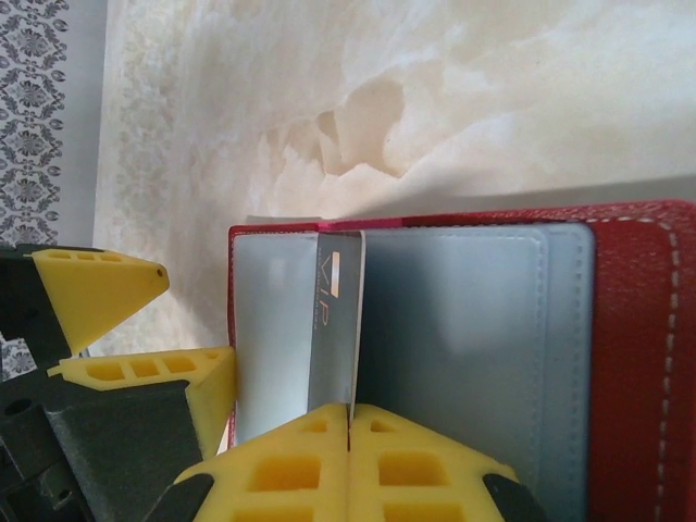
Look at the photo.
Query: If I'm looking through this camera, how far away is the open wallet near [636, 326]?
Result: 6.5 cm.
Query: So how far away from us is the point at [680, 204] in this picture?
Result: 6.2 cm.
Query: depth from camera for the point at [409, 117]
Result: 10.9 cm.
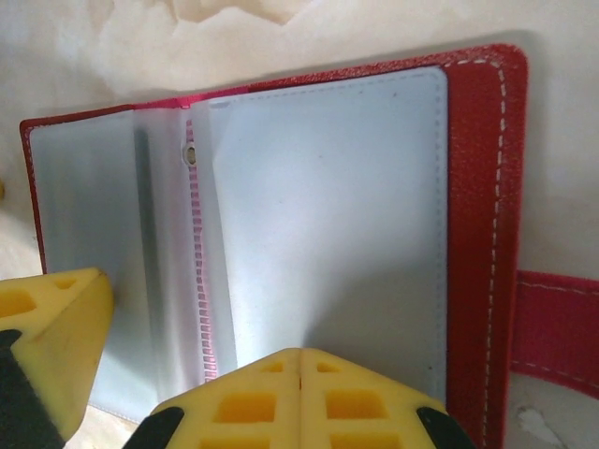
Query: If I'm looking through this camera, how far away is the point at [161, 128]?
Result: 10.0 cm.
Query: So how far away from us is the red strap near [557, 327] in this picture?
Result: 7.0 cm.
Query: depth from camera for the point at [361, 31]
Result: 7.9 cm.
